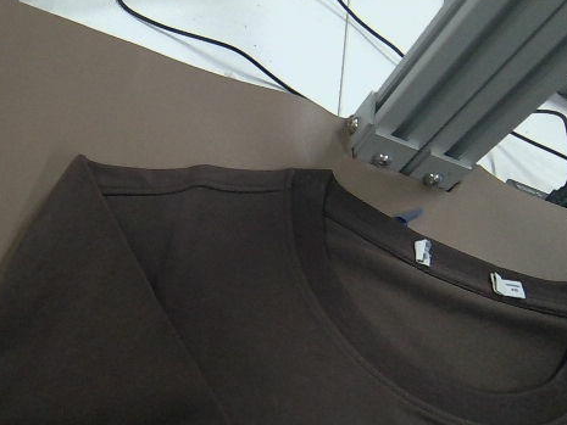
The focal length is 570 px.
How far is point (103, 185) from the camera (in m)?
0.269
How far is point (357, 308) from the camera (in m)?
0.277
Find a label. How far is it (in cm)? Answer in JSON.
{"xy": [506, 288], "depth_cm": 30.8}
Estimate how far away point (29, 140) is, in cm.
26.9
